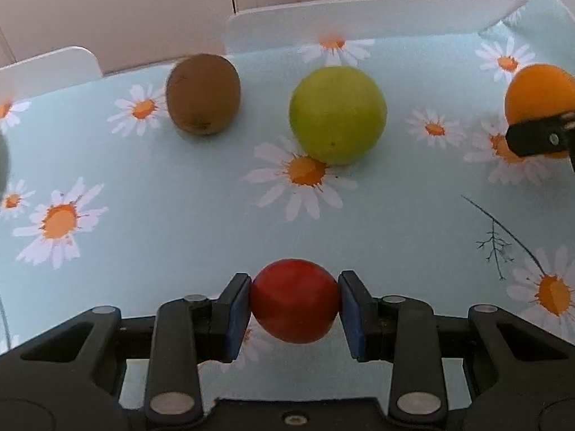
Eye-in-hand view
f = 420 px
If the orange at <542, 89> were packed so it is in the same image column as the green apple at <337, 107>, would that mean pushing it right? No.
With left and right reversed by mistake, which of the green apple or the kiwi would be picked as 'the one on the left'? The green apple.
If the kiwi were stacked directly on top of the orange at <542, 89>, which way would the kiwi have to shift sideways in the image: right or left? Right.
